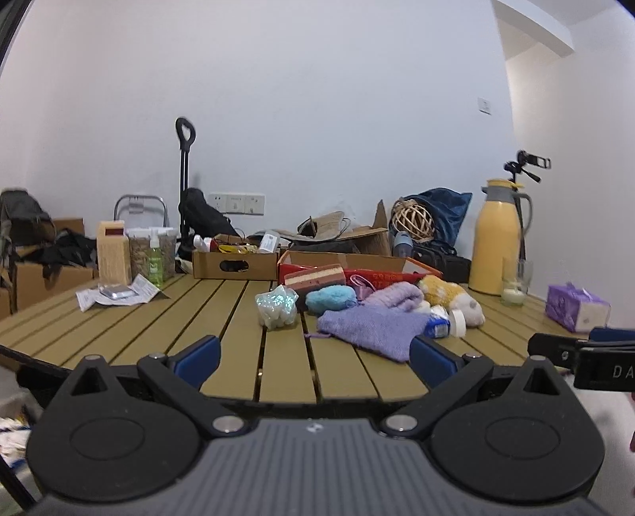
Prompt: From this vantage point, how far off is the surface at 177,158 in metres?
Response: 1.21 m

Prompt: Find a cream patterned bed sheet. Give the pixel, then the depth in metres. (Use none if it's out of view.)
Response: none

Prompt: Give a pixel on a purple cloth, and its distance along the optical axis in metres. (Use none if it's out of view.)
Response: 373,328, 0.37 m

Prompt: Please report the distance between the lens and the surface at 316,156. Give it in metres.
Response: 1.28 m

